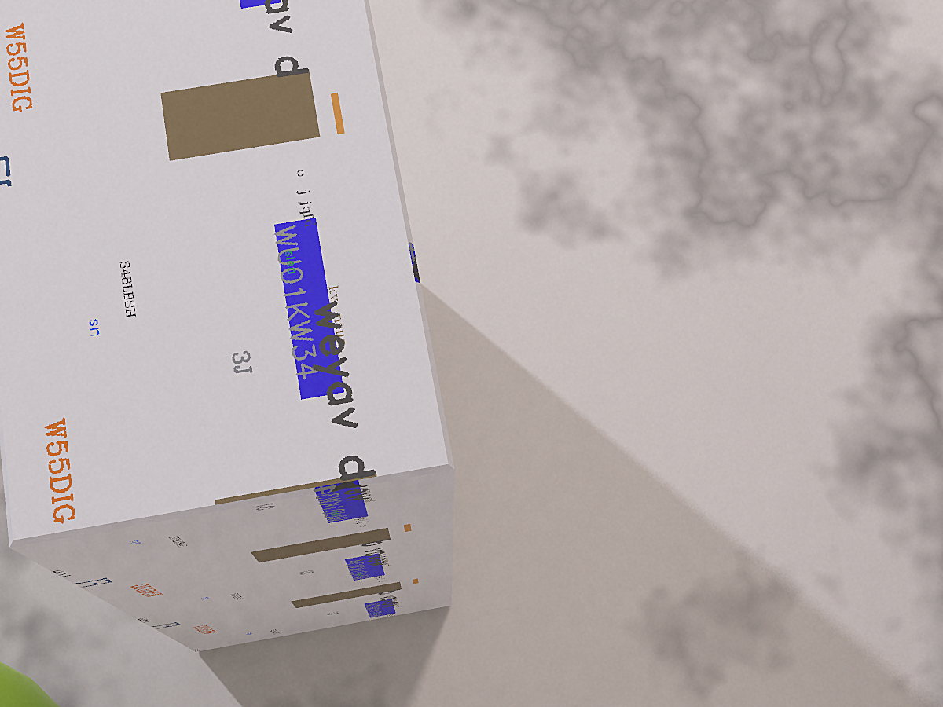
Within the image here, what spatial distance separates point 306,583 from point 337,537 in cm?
4.5

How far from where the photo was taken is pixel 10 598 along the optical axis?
14.29 inches

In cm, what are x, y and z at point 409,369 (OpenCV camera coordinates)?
(-0.9, 0.2, 21.4)

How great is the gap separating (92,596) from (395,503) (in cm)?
16.5

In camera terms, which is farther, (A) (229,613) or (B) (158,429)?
(A) (229,613)

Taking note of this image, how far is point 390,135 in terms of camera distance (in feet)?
0.74

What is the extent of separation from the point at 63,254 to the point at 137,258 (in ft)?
0.04

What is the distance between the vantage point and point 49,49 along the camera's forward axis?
0.749 feet

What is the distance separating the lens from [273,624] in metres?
0.34

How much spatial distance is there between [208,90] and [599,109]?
196mm

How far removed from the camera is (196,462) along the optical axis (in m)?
0.21

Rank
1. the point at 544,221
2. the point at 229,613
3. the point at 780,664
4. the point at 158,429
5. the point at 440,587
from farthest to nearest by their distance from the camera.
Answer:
the point at 544,221 → the point at 780,664 → the point at 440,587 → the point at 229,613 → the point at 158,429

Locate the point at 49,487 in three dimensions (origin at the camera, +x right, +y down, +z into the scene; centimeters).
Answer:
(-6.1, 1.9, 20.8)

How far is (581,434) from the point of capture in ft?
1.24

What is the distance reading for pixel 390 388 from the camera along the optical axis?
21.3cm

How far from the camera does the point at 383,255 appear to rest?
0.22 metres

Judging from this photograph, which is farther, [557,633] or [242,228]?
[557,633]
